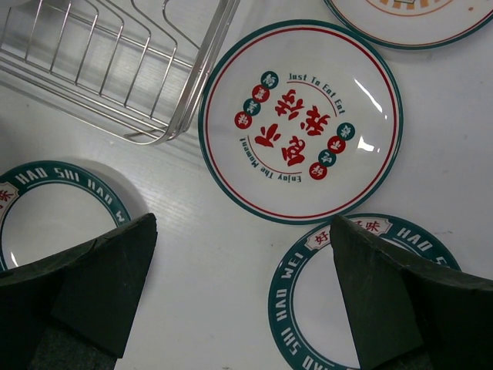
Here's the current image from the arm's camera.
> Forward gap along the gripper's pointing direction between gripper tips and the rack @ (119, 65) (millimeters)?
229 mm
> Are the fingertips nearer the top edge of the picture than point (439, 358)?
yes
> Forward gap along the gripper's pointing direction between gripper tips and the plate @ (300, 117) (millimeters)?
174 mm
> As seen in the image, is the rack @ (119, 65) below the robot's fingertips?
no
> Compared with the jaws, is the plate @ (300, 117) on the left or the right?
right
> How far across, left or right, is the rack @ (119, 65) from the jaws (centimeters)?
14.4 cm left
